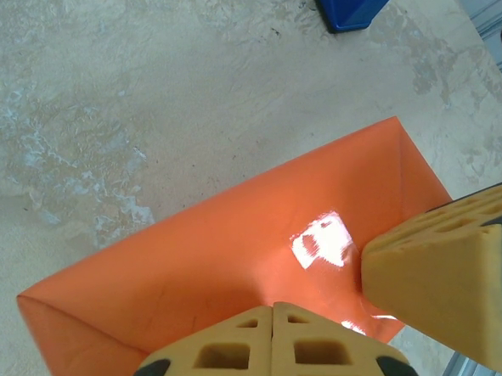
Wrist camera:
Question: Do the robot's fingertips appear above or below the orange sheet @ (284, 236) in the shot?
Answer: below

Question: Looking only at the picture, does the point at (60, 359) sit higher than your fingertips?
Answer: no

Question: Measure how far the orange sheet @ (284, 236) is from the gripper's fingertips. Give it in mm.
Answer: 24

